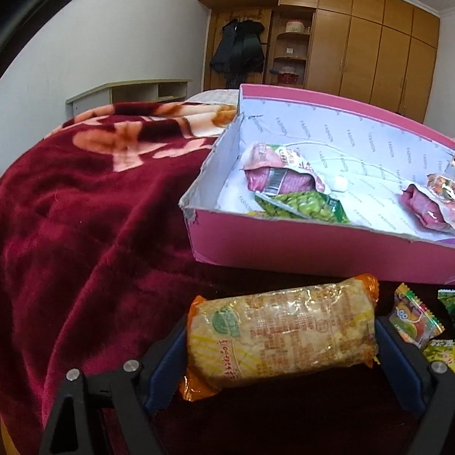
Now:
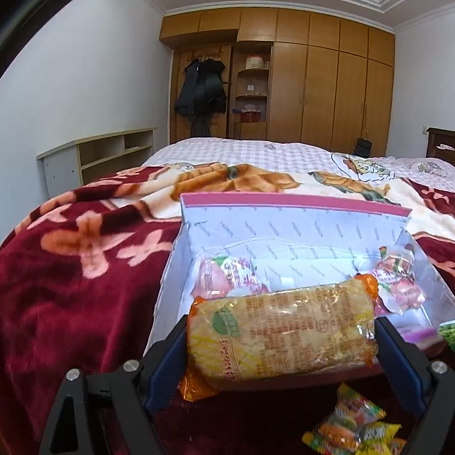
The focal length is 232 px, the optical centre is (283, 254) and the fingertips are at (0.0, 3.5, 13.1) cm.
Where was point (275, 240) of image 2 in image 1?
[328, 147]
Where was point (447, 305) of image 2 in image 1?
out of view
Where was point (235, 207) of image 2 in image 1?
[294, 104]
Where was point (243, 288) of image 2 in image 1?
[298, 172]
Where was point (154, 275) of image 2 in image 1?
[195, 162]
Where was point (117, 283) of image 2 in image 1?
[152, 170]
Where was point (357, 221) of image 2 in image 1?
[409, 142]
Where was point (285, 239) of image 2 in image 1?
[338, 147]
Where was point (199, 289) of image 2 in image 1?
[252, 162]
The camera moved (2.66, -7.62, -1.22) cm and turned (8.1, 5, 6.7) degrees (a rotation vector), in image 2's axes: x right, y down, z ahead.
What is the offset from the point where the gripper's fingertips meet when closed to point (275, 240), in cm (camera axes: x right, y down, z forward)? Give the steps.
Match in image 1: (328, 147)
Lens distortion: too large to triangulate
Depth ≈ 27.6 cm
Right of the camera = (x − centre x) × depth / focal length = (275 − 283) × 27.6 / 232 = -1.0 cm
Down from the camera = (y − centre y) × depth / focal length = (240 − 254) × 27.6 / 232 = -1.7 cm
Offset = (right, down, depth) − fingertips = (-1.0, -1.7, 27.6) − (0.0, 3.5, 13.1) = (-1.0, -5.2, 14.5) cm
If I closed now, would that point be between the fingertips? no
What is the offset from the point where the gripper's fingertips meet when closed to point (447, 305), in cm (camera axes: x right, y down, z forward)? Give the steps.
Match in image 1: out of view, so can't triangulate
Depth ≈ 19.9 cm
Right of the camera ≈ 17.7 cm
Down from the camera ≈ 5.5 cm
Offset = (right, down, depth) − fingertips = (17.7, 5.5, 19.9) − (0.0, 3.5, 13.1) = (17.7, 2.0, 6.8) cm
If I closed now, would that point be between the fingertips? no
